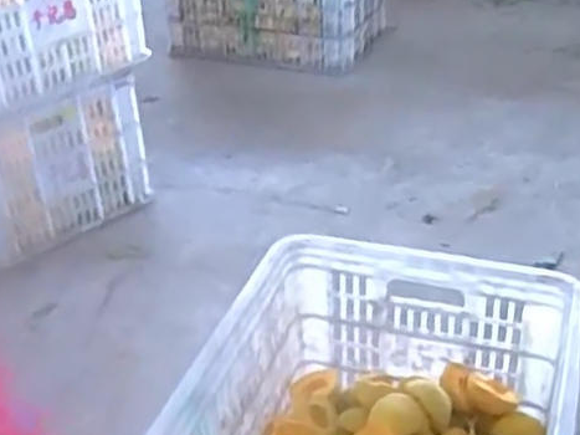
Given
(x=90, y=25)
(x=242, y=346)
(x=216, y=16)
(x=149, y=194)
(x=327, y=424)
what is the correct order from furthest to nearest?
(x=216, y=16)
(x=149, y=194)
(x=90, y=25)
(x=327, y=424)
(x=242, y=346)

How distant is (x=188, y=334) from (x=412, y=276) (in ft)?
1.70

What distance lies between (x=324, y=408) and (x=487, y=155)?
2.780ft

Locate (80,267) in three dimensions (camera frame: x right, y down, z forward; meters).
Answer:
(-0.351, 0.085, 1.449)

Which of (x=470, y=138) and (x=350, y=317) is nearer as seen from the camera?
(x=350, y=317)

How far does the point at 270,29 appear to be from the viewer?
7.301 feet

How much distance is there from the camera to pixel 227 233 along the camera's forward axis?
1.56 meters

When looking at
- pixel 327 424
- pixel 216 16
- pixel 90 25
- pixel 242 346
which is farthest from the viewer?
pixel 216 16

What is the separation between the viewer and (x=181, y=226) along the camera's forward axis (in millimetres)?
1603

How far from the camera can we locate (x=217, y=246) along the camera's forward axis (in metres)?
1.52

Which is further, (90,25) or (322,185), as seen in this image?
(322,185)

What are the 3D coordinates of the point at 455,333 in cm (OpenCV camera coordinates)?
(19.8, 13.9, 101.4)

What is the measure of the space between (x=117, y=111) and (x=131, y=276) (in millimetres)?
299

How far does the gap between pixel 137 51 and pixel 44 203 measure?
1.041 feet

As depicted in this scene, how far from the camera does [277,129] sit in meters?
1.94

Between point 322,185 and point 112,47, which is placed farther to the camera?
point 322,185

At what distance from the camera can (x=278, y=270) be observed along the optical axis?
38.65 inches

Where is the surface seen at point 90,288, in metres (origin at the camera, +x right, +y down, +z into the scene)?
(-0.333, 0.119, 1.439)

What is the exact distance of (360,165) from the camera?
1.75 m

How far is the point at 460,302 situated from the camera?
38.90 inches

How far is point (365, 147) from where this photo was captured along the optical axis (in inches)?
71.05

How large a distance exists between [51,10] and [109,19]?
11.3 cm

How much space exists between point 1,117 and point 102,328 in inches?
14.86
